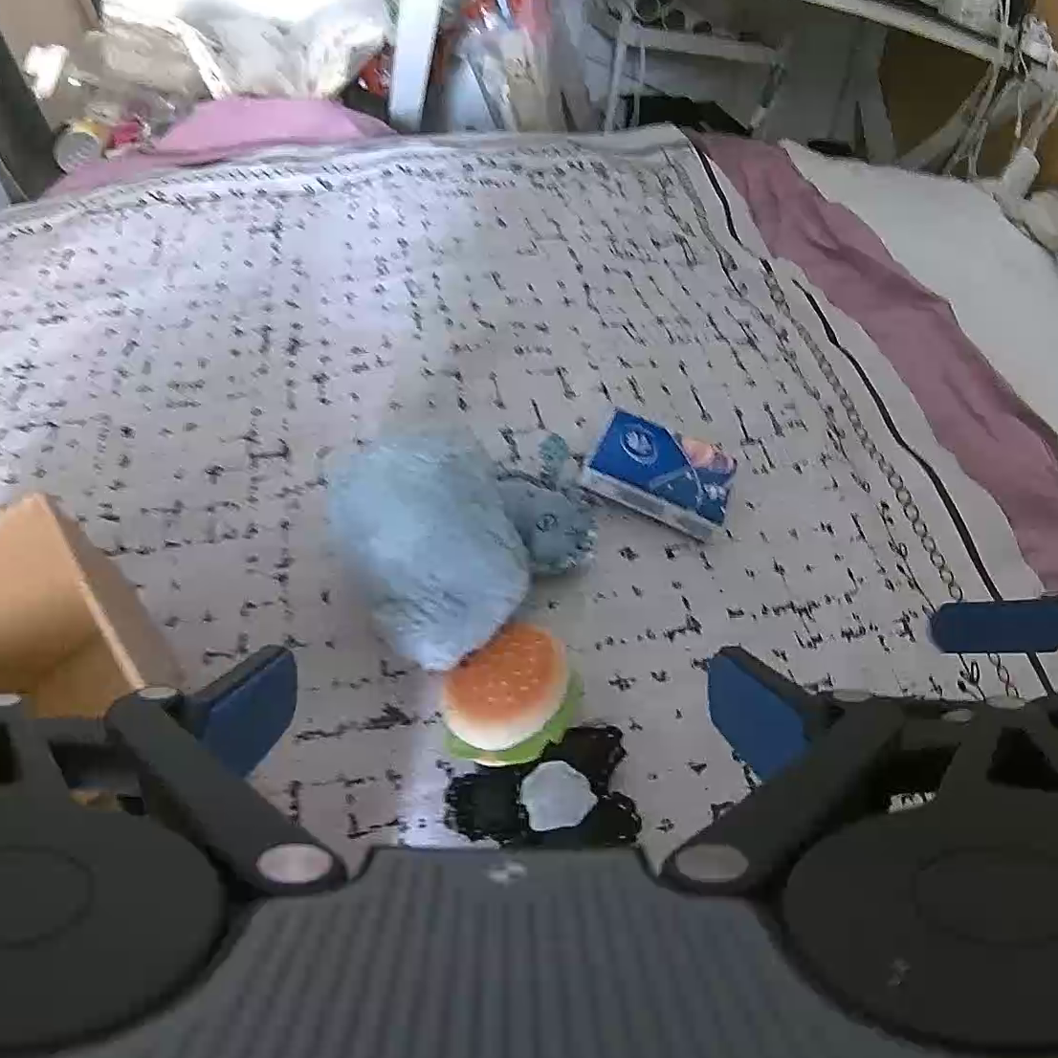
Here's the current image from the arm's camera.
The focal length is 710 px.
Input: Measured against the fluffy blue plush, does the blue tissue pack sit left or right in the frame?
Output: Right.
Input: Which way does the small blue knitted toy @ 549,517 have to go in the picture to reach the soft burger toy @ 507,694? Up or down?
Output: Down.
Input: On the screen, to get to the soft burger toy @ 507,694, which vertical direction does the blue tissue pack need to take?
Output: Down.
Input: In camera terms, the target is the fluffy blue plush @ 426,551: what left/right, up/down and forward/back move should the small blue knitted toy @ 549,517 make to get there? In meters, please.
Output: 0.048 meters left, 0.009 meters down, 0.071 meters back.
